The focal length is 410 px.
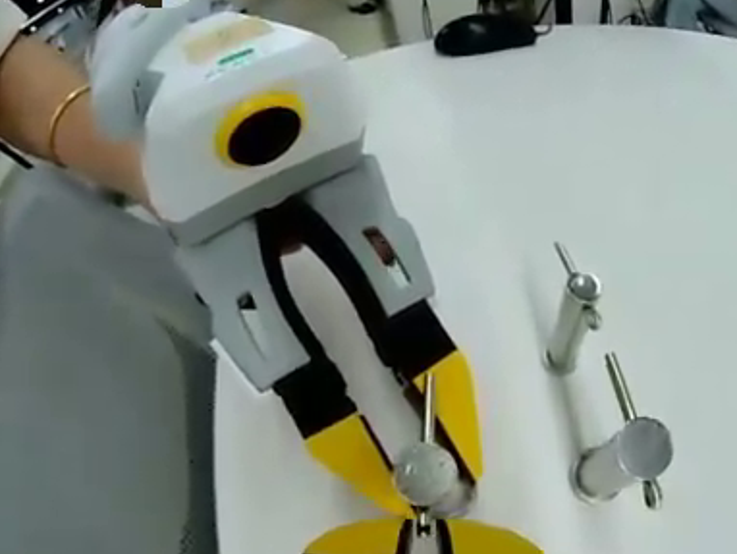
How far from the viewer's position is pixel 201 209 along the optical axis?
0.406ft

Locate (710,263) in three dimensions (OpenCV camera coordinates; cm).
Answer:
(19.8, -1.7, 17.9)

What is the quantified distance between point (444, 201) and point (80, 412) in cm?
25.2

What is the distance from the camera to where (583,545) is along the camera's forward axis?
12.4 centimetres

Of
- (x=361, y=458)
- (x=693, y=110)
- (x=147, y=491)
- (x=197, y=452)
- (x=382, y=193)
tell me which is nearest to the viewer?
(x=361, y=458)

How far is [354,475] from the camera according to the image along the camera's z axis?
0.403ft

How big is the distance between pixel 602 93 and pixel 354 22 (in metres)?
3.11

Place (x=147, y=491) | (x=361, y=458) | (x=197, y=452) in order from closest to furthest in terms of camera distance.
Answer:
(x=361, y=458)
(x=147, y=491)
(x=197, y=452)

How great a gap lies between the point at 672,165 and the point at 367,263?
9.61 inches

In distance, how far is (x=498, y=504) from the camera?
14.7 centimetres

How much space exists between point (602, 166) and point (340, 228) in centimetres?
20.0

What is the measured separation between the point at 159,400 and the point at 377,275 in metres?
0.17

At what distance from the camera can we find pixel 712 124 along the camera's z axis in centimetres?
24.5

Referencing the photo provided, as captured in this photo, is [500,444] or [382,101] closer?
[500,444]

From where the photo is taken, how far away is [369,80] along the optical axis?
388 millimetres

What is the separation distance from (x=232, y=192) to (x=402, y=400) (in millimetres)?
122

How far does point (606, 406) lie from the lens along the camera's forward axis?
15.6 cm

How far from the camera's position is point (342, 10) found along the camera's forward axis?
3070 millimetres

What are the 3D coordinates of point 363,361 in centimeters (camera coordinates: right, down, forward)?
(-0.3, 4.3, 20.5)

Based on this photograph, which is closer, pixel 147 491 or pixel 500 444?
pixel 500 444

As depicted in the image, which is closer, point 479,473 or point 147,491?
point 479,473

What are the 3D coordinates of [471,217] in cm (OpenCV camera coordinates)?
(6.2, -3.7, 24.2)

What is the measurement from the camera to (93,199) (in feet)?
0.71
